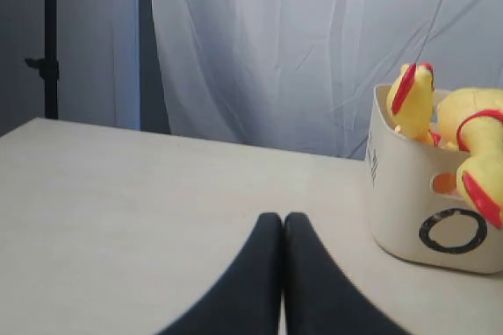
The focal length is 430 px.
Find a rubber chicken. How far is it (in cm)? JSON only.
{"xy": [410, 95], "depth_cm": 35.2}
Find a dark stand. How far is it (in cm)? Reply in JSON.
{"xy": [47, 66], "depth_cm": 78.4}
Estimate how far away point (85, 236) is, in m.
0.45
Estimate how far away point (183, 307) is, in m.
0.38
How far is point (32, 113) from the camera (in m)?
0.92
